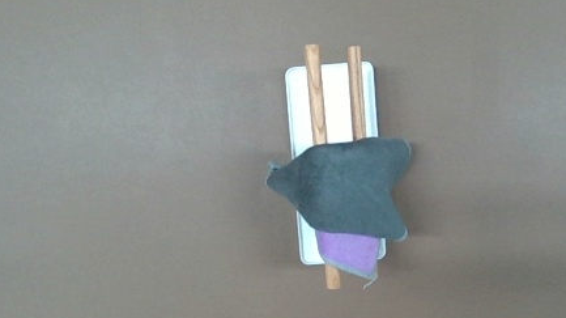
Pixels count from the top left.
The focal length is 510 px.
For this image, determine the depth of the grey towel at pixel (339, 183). 48.8 cm
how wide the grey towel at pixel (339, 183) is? 8.6 cm
